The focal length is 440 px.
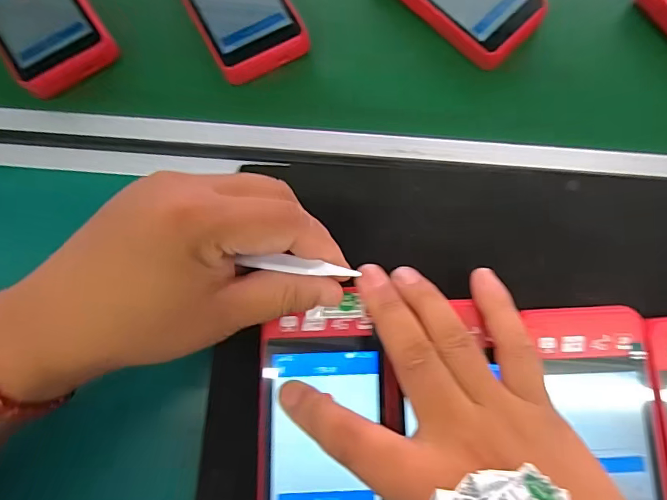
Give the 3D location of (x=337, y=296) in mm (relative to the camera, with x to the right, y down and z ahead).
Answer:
(3, 22, 212)

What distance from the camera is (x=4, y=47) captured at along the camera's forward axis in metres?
0.321

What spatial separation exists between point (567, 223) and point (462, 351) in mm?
105

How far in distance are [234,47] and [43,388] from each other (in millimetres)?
226

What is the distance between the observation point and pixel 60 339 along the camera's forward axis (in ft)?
0.598

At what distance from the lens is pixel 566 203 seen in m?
0.237

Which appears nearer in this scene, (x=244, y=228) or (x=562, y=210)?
(x=244, y=228)

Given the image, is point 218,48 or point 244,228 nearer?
point 244,228

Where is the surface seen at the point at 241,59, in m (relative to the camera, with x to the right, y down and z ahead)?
(-0.058, -0.125, 0.303)

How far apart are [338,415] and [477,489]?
0.060 m

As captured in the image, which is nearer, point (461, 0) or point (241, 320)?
point (241, 320)

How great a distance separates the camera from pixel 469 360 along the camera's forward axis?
18.7 centimetres

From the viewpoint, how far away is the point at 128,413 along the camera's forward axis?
0.303 meters

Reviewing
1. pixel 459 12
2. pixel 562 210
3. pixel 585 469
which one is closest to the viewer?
pixel 585 469

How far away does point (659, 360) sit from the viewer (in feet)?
0.641

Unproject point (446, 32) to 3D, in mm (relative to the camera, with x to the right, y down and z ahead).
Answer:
(78, -146, 293)

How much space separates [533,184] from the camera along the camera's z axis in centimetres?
24.1

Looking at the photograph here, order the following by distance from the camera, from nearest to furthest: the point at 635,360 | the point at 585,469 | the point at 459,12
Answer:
the point at 585,469
the point at 635,360
the point at 459,12

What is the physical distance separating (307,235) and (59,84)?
8.85 inches

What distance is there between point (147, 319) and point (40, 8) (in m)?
0.257

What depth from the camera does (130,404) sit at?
30.4 centimetres

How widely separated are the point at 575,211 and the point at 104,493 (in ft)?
1.076

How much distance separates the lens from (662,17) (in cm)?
27.7
